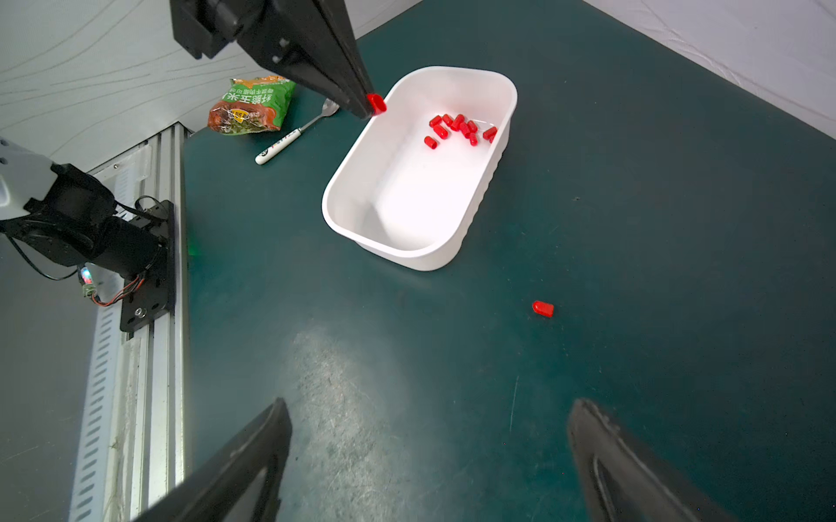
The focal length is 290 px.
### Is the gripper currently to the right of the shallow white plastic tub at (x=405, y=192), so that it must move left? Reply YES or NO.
YES

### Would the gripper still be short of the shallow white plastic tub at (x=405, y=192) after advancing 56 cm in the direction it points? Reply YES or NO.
NO

